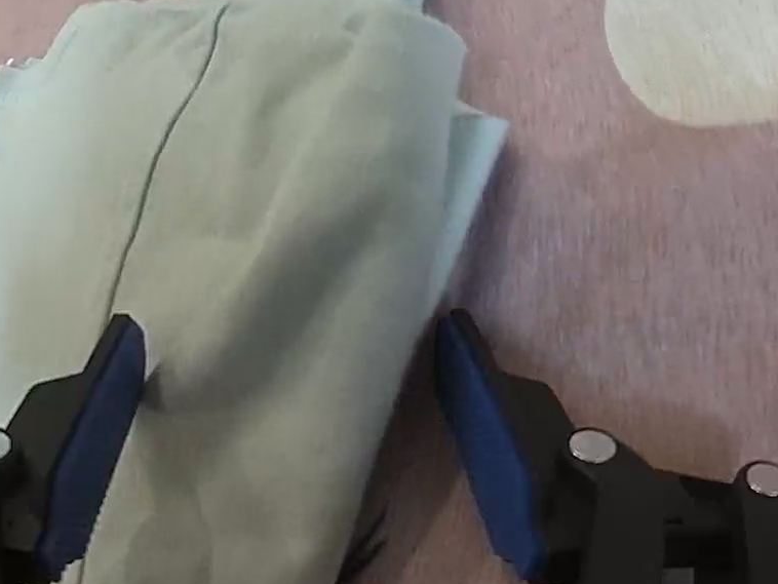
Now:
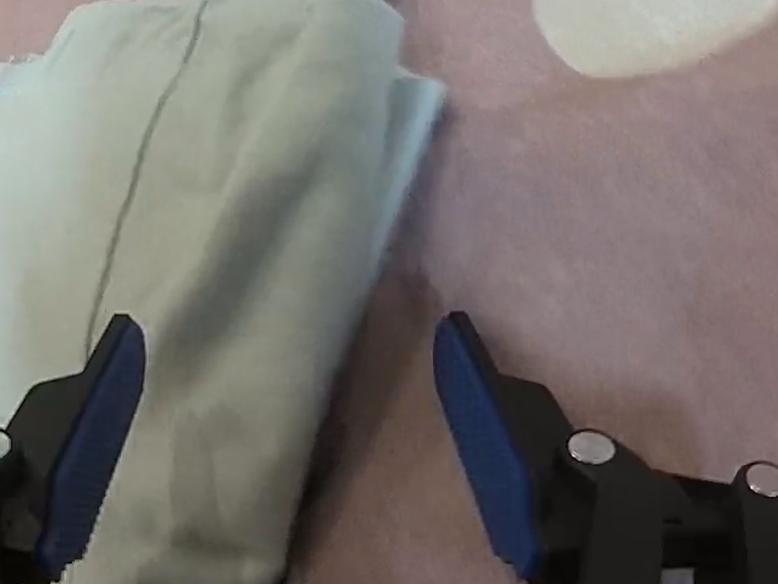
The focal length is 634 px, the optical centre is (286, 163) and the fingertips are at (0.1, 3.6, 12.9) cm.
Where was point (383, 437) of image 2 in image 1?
[433, 530]
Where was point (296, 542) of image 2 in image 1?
out of view
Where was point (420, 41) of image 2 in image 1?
[474, 63]
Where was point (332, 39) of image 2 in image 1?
[381, 63]
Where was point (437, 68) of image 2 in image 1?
[493, 95]
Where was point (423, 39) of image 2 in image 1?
[477, 60]
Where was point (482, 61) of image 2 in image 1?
[545, 88]
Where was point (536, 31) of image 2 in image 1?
[605, 56]
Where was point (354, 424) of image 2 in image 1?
[404, 514]
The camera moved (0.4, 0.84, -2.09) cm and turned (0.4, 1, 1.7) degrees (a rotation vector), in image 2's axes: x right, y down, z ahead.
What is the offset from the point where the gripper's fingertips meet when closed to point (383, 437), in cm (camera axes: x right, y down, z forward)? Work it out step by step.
Same point in image 1: (433, 530)
Lens distortion: too large to triangulate
Estimated depth ≈ 11.4 cm
Right of the camera ≈ 1.9 cm
Down from the camera ≈ 5.3 cm
Offset = (right, down, depth) - fingertips = (1.9, 5.3, 11.4) - (0.1, 3.6, 12.9) = (1.8, 1.7, -1.5) cm
Between the fingers? maybe
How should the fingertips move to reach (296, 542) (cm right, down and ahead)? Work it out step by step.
Same point in image 1: out of view, so can't triangulate
Estimated depth ≈ 11.3 cm
Right of the camera ≈ 0.2 cm
Down from the camera ≈ 7.8 cm
Offset = (right, down, depth) - fingertips = (0.2, 7.8, 11.3) - (0.1, 3.6, 12.9) = (0.1, 4.2, -1.6) cm
Between the fingers? no
